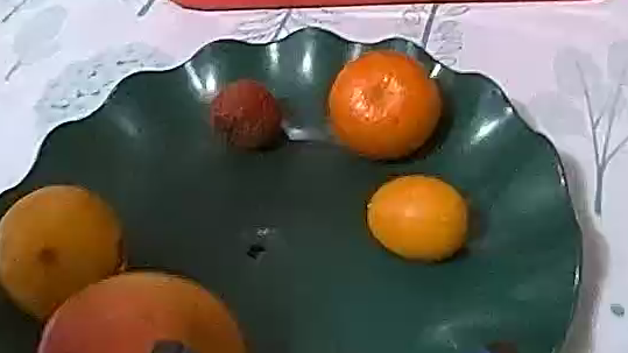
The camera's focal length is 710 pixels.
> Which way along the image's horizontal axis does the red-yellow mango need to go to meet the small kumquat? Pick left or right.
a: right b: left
a
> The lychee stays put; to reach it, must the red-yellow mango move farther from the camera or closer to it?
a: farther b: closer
a
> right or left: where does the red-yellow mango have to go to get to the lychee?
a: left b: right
b
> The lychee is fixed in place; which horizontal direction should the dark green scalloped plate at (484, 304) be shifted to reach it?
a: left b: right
a
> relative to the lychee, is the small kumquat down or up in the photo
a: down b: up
a
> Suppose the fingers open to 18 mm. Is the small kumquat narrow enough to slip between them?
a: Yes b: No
b
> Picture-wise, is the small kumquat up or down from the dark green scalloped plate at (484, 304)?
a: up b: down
a
